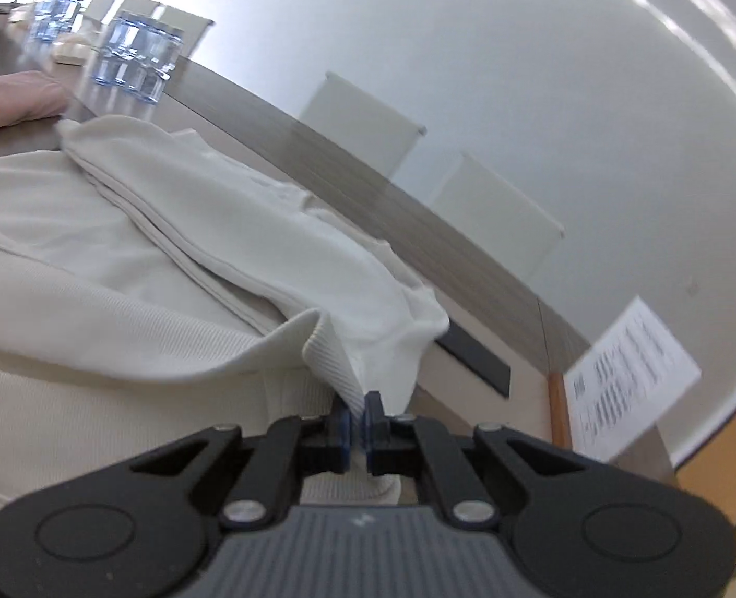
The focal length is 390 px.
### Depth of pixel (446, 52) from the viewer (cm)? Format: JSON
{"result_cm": 198.5}

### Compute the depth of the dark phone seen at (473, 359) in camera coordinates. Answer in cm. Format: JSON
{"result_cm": 48.8}

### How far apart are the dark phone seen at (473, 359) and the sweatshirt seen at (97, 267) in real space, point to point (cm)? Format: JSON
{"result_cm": 42.7}

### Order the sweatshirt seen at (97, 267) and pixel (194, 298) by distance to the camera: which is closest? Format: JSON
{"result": "sweatshirt seen at (97, 267)"}

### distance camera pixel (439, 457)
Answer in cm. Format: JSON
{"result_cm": 7.4}

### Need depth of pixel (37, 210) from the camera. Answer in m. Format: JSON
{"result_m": 0.251}

